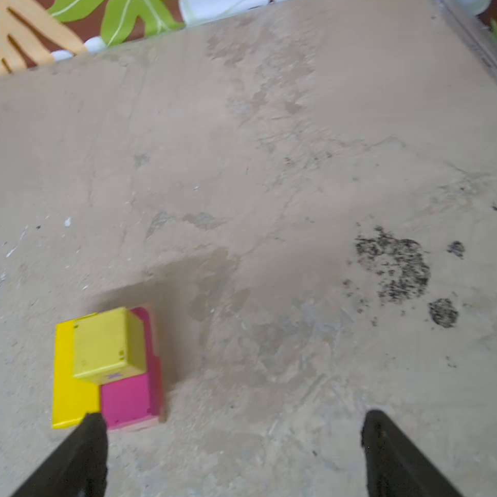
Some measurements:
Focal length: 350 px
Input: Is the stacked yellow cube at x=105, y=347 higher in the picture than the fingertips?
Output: Yes.
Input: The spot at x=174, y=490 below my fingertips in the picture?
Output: Yes.
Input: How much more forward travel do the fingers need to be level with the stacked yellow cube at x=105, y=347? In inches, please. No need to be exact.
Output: 3 in.
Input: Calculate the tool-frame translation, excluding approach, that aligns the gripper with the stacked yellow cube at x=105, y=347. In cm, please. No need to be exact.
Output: Left: 6 cm and down: 4 cm.
